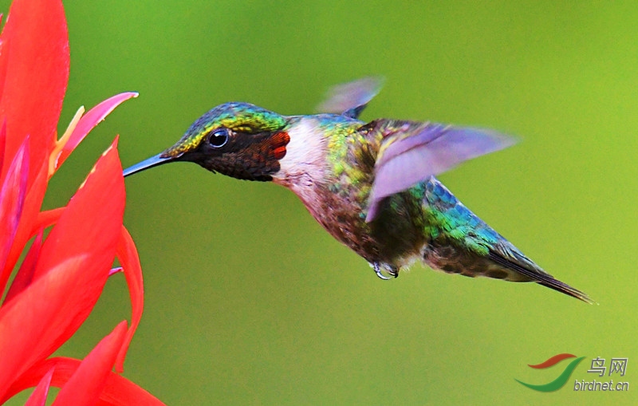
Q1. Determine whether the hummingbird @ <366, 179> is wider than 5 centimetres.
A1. Nope

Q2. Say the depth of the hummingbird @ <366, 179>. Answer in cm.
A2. 21.4 centimetres

